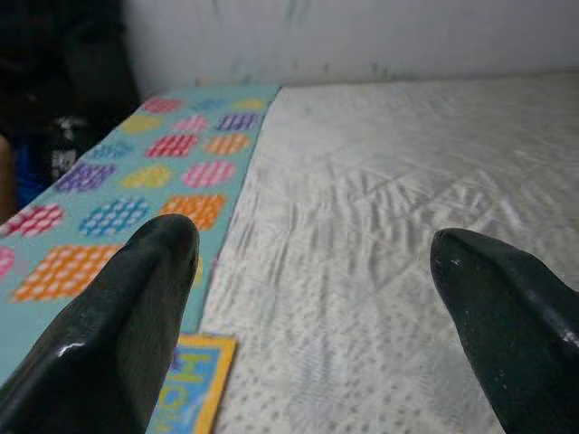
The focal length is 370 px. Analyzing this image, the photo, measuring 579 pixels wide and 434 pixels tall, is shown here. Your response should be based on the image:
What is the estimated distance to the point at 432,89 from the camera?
130.6cm

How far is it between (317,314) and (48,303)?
41.4 cm

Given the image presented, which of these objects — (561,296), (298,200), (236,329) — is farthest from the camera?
(298,200)

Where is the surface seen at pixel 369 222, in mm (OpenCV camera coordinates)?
(141, 9, 669)

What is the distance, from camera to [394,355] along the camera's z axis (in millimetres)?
441

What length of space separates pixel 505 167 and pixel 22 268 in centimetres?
97.9

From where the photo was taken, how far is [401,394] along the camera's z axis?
15.83 inches

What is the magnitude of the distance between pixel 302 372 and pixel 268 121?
868 mm

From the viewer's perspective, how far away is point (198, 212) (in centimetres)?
74.9

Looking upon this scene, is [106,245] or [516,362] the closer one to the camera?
[516,362]

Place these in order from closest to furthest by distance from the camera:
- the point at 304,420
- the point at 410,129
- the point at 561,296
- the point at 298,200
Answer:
the point at 561,296, the point at 304,420, the point at 298,200, the point at 410,129

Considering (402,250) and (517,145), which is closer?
(402,250)

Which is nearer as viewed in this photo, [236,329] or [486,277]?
[486,277]

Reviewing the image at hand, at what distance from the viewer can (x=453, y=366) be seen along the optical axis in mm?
424

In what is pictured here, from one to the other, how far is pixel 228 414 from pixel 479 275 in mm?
397

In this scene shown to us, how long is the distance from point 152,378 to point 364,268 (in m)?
0.518

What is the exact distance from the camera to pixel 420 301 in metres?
0.507

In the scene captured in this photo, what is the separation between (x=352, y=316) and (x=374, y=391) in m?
0.109

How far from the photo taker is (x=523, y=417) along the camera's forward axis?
0.066 meters

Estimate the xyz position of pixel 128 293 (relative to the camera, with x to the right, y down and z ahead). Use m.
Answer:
(-0.029, 0.013, 0.065)

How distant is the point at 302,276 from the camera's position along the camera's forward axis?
0.567 metres

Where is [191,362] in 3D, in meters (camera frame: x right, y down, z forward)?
(-0.124, 0.176, 0.445)

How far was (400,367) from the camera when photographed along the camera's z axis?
0.428 m
